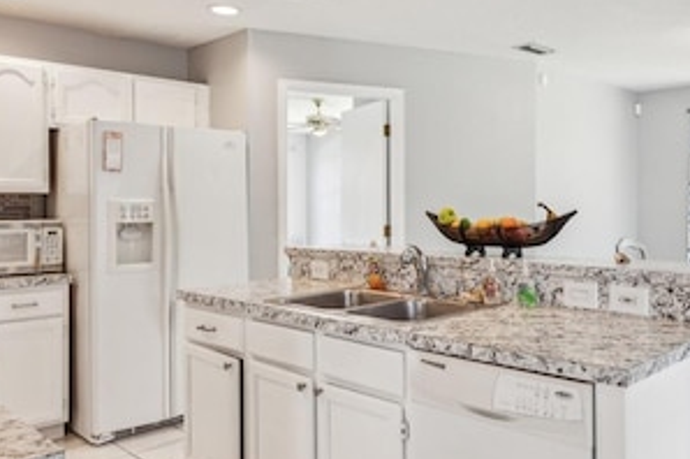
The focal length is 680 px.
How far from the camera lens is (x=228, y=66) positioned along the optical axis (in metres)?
4.50

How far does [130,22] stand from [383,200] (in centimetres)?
190

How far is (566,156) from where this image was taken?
18.9ft

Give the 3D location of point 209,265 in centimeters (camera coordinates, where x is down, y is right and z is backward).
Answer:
(20, -75, -413)

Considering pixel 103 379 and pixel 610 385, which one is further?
pixel 103 379

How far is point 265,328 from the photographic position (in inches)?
102

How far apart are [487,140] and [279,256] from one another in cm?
183

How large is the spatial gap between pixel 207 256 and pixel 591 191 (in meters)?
3.62

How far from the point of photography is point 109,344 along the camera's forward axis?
3.87 meters

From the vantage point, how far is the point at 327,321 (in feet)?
7.55

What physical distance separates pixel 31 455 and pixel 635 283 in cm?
171

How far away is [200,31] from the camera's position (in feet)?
14.5

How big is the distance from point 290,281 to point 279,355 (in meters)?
0.83

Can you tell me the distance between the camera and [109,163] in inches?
150

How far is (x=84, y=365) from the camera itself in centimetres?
392

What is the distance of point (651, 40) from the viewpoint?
4.27 m

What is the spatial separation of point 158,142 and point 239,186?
528 mm

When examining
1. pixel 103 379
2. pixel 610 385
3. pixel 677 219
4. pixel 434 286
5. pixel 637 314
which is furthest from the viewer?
pixel 677 219

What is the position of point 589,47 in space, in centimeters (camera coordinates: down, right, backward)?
(-129, 174, -455)

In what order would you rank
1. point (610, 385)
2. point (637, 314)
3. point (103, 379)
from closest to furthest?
point (610, 385) → point (637, 314) → point (103, 379)

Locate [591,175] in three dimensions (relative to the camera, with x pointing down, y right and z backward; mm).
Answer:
(-504, 2293, -5967)

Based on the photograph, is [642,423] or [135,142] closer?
[642,423]
